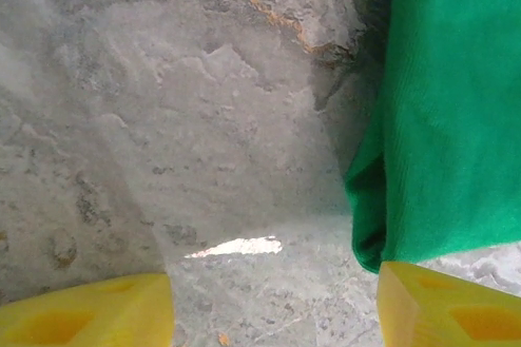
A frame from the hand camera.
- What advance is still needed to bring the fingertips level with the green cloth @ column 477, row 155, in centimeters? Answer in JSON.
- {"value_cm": 2.5}
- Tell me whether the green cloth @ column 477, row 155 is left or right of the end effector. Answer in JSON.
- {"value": "right"}
